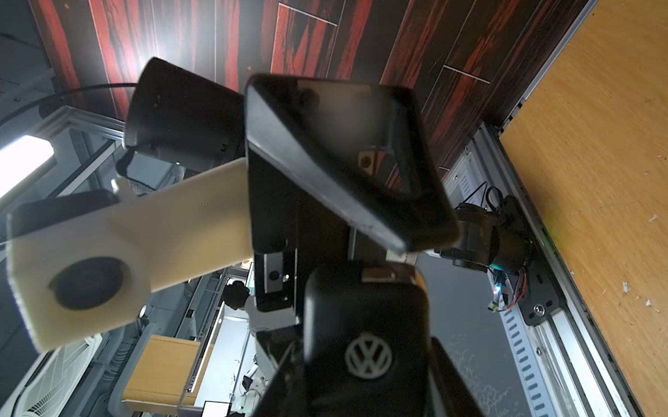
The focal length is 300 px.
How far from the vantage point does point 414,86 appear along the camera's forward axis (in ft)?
2.04

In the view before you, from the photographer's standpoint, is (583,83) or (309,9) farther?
(309,9)

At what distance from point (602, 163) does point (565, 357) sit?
0.785 feet

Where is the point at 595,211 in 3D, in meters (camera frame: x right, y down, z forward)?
(0.341, 0.004, 0.371)

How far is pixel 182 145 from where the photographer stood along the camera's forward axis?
0.18 metres

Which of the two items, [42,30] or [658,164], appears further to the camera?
[42,30]

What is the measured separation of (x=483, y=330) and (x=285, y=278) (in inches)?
19.58

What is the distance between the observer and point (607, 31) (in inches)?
15.53

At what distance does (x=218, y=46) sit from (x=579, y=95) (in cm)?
64.7

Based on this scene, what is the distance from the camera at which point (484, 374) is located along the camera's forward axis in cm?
50.9

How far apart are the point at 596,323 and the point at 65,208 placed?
1.634ft

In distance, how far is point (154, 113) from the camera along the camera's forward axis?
175mm

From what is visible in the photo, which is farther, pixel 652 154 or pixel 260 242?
pixel 652 154

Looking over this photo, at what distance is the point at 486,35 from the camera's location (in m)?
0.54

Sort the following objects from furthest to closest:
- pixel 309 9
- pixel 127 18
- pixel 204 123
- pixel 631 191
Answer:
pixel 127 18
pixel 309 9
pixel 631 191
pixel 204 123

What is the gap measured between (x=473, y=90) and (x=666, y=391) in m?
0.53

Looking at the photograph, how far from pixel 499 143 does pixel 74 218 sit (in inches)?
26.95

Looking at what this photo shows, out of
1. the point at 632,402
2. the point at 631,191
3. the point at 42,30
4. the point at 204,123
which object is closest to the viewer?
the point at 204,123

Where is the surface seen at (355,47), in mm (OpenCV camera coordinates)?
(45, -299, 574)

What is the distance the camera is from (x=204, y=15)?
56.2cm

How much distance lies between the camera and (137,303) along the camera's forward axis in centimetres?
12.6

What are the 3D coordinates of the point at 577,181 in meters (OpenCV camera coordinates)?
(0.348, -0.037, 0.404)

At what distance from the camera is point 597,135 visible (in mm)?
386
